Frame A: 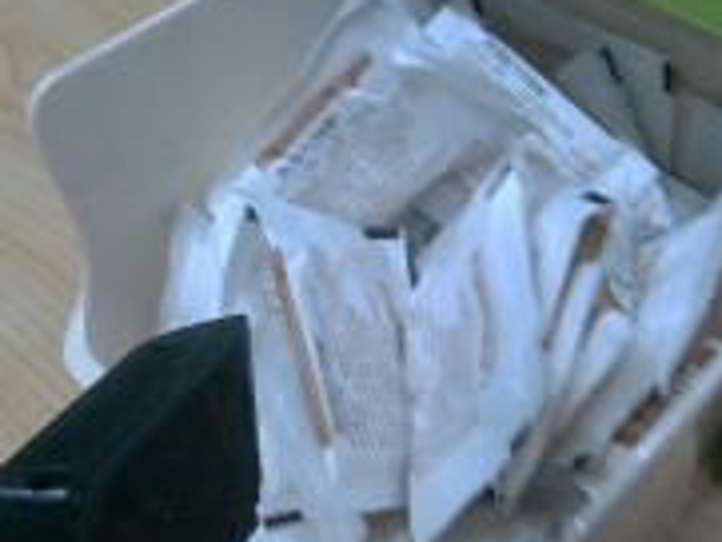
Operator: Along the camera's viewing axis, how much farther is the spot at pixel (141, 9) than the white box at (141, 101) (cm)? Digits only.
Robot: 20.2
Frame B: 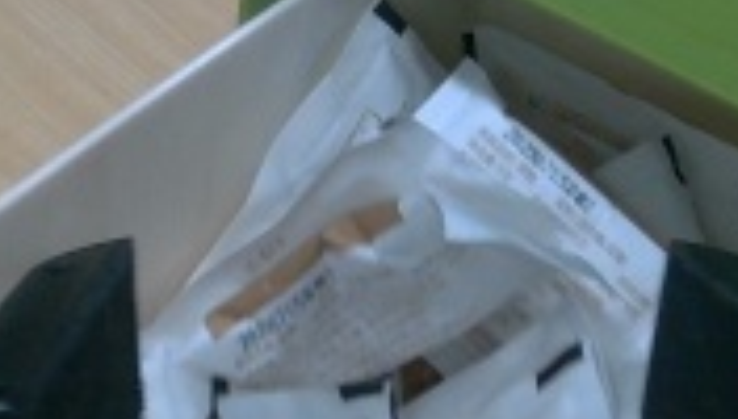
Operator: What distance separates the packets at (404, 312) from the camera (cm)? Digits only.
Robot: 14.9
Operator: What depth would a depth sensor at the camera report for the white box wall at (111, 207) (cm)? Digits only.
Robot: 13.9
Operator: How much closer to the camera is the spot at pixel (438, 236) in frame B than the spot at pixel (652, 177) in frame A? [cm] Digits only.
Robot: 6.9
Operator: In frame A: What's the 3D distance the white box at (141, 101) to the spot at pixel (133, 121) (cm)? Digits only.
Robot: 0.5
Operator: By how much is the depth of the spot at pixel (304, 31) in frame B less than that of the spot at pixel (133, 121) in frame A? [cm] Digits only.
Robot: 4.5
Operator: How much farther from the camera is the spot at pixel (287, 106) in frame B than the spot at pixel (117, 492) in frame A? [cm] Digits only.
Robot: 9.1
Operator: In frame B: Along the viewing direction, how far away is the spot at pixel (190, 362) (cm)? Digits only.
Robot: 14.6
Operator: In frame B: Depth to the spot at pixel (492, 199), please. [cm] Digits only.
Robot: 15.3
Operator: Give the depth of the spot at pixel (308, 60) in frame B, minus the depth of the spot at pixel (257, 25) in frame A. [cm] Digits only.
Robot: -4.9
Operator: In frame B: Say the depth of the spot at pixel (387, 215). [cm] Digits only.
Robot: 14.4
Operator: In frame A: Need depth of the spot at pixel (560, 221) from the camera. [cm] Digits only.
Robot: 17.9
